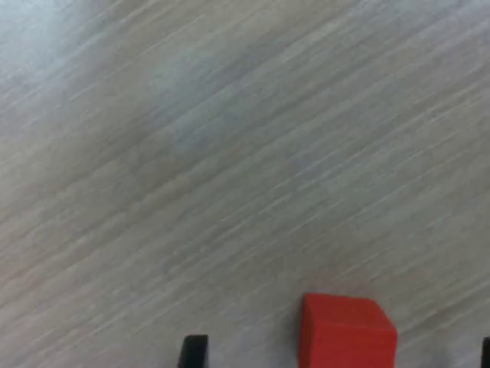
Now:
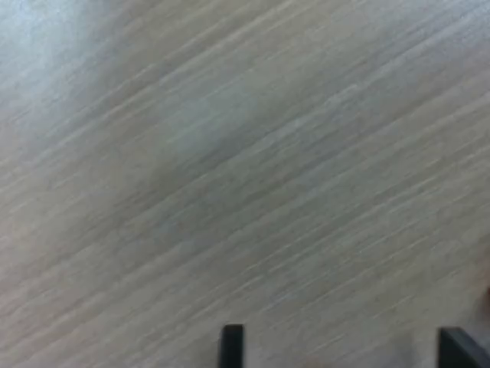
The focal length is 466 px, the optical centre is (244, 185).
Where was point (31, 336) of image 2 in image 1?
[46, 261]
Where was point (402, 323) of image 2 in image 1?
[439, 243]
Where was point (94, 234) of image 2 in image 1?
[112, 150]
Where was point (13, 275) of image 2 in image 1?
[26, 195]
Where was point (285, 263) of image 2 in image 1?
[316, 180]
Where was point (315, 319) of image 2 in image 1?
[346, 240]
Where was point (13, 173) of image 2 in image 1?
[25, 85]
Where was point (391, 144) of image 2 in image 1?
[431, 49]
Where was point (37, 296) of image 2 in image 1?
[52, 217]
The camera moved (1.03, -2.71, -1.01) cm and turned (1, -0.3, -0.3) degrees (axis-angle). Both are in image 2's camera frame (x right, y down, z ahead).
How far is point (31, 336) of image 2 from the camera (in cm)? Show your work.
Match in image 1: (46, 261)
Lens distortion: small
With the camera's turn undone = (46, 261) rotated by (-1, 0.3, 0.3) degrees = (48, 268)
Parallax in y = 268 - 336 = -68 px
Pixels from centre = 268 - 185 = 83 px
Depth = (focal length * move down - pixels from centre * move ahead) / parallax = (466 * (-2.71) - 83 * (-1.01)) / (-68) = (-1262.86 - (-83.83)) / (-68) = -1179.03 / (-68) = 17.3 cm
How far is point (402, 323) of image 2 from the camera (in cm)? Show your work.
Match in image 1: (439, 243)
Lens distortion: small
With the camera's turn undone = (439, 243) rotated by (-1, 0.3, 0.3) degrees = (442, 252)
Parallax in y = 252 - 323 = -71 px
Pixels from centre = 252 - 185 = 67 px
Depth = (focal length * move down - pixels from centre * move ahead) / parallax = (466 * (-2.71) - 67 * (-1.01)) / (-71) = (-1262.86 - (-67.67)) / (-71) = -1195.19 / (-71) = 16.8 cm
